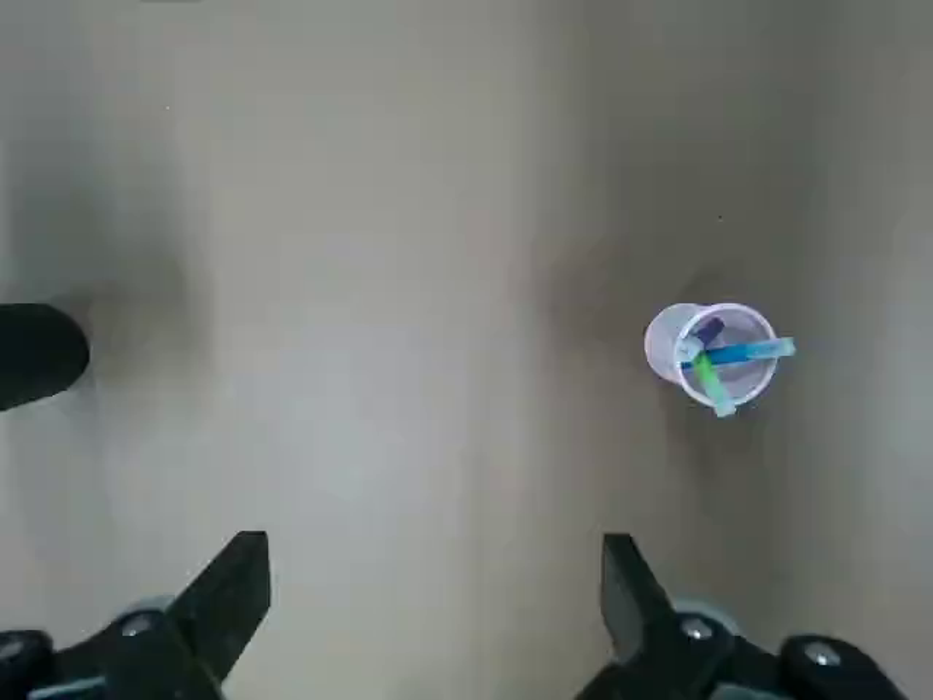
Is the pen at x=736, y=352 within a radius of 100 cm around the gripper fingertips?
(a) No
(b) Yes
b
